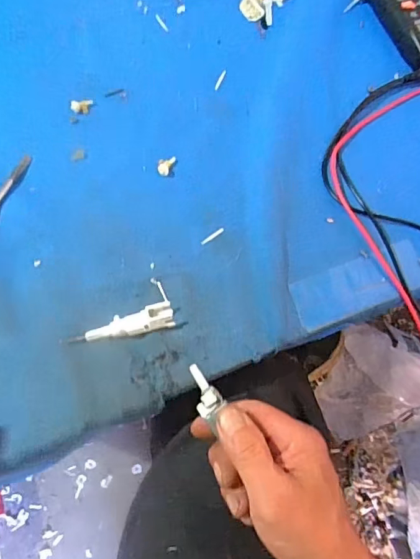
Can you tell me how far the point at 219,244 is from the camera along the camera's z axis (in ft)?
1.26

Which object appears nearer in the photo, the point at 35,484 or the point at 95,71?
the point at 95,71

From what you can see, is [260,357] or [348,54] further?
[348,54]

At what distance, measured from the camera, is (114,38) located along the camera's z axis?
17.95 inches

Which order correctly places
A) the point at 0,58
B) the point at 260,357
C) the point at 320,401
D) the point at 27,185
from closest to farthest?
the point at 260,357, the point at 27,185, the point at 0,58, the point at 320,401

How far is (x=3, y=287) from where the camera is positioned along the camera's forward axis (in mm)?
369

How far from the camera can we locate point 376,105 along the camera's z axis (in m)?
0.43

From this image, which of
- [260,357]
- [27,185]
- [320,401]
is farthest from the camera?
[320,401]

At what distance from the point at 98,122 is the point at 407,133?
10.94 inches

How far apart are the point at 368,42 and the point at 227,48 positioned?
5.36 inches

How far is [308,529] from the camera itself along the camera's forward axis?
10.58 inches

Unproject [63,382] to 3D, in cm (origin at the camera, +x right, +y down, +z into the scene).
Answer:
(-10.9, 7.7, 34.9)

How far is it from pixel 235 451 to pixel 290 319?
0.378ft

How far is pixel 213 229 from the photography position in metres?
0.39

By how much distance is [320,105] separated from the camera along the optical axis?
42.8cm

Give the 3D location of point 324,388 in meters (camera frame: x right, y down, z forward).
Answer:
(0.235, 0.225, 0.942)

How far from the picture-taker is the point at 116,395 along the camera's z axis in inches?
13.54

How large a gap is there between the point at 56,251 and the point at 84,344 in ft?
0.27

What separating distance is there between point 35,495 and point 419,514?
28.14 inches

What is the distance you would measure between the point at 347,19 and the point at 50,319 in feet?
1.30

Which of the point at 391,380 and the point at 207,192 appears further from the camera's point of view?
the point at 391,380

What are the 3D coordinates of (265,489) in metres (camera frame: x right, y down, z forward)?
(0.034, 0.128, 0.279)

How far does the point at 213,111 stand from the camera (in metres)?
0.43
